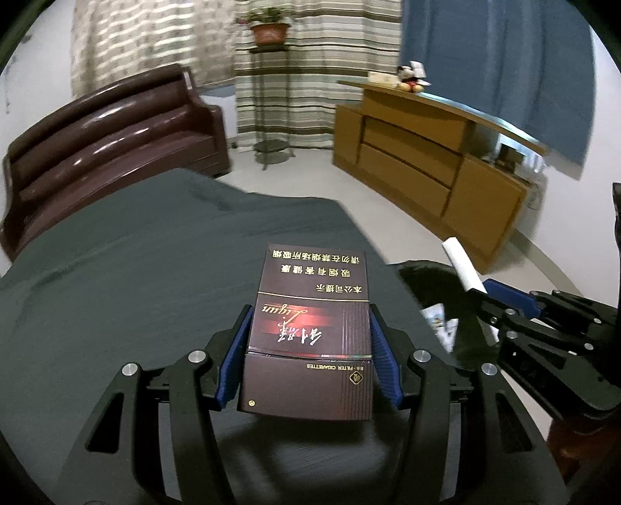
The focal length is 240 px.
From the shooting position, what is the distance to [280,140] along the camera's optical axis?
1857mm

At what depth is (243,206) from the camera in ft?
1.015

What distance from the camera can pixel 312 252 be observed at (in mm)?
120

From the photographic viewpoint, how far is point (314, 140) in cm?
192.2

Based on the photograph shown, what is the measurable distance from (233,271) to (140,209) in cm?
24.7

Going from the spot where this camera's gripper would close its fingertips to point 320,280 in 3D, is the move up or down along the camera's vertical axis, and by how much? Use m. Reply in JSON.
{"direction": "up", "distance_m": 0.021}

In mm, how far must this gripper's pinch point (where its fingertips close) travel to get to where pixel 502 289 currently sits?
141

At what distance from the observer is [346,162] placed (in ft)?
5.216

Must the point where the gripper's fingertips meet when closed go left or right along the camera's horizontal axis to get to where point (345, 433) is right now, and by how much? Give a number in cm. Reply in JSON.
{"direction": "right", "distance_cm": 2.0}

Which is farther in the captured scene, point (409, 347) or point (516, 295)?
point (516, 295)

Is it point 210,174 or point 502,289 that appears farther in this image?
point 210,174

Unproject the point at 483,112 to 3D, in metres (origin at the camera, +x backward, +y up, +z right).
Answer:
(-0.958, 0.814, 1.014)

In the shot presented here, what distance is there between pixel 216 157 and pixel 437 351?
5.646ft

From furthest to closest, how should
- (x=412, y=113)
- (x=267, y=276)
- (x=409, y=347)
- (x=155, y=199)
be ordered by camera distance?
(x=412, y=113) > (x=155, y=199) > (x=267, y=276) > (x=409, y=347)

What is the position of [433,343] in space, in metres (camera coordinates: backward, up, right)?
(-0.155, -0.070, 0.093)

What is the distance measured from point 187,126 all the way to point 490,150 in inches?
81.09

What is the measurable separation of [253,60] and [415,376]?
2.050 m

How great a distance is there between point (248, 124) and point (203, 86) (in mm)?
573

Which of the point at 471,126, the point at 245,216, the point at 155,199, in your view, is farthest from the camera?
the point at 471,126

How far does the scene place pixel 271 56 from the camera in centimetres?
137.5

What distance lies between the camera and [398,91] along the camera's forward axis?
2.951 ft

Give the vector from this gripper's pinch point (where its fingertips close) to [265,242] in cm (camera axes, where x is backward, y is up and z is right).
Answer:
(-9.9, 4.3, -4.4)

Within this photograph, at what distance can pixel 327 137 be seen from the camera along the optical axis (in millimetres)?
1906

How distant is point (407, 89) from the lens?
0.983 m

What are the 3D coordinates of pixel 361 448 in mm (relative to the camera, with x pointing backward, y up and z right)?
(-103, -116, 30)

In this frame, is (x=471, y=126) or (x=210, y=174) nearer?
(x=471, y=126)

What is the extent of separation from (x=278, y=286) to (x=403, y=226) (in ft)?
4.037
